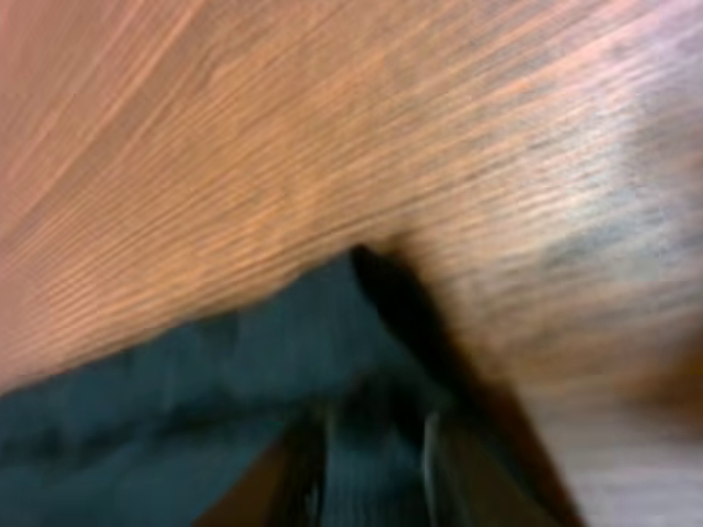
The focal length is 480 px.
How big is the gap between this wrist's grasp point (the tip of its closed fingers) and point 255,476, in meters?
0.04

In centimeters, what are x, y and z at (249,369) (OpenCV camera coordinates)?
(-3.3, 3.5, 15.6)

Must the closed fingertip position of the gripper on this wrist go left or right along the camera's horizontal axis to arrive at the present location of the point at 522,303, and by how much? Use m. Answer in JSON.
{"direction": "right", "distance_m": 0.035}

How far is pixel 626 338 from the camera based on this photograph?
0.310 feet

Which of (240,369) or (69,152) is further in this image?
(69,152)

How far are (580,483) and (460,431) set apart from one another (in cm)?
4.8

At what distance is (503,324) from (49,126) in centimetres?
23.0

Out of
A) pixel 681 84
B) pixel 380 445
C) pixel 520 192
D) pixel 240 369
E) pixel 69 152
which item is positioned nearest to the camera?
pixel 681 84

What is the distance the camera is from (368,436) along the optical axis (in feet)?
0.42

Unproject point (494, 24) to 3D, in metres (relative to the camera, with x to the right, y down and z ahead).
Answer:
(0.031, -0.051, 0.100)

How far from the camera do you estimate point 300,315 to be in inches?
5.48

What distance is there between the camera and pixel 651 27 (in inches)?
3.27

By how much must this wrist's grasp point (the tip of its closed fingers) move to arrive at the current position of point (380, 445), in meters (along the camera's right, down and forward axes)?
(0.003, 0.015, 0.032)

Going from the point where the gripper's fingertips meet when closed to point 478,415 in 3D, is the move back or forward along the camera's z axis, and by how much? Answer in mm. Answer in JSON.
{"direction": "forward", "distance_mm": 23}

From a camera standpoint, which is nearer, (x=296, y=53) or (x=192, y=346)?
(x=296, y=53)

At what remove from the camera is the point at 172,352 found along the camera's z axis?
185 mm

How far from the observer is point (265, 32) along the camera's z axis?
0.456 feet

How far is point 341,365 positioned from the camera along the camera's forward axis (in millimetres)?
132

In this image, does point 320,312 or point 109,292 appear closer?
point 320,312

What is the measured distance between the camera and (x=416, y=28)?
0.363 ft

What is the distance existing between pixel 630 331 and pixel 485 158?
48 millimetres

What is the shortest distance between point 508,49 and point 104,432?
0.23 meters

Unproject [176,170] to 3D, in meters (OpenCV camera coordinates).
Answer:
(-0.064, -0.034, 0.177)

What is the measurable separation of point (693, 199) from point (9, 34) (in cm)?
29.6

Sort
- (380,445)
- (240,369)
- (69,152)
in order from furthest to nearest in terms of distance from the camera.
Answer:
(69,152), (240,369), (380,445)

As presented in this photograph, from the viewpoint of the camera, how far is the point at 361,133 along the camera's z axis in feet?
0.41

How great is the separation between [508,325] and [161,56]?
0.15 metres
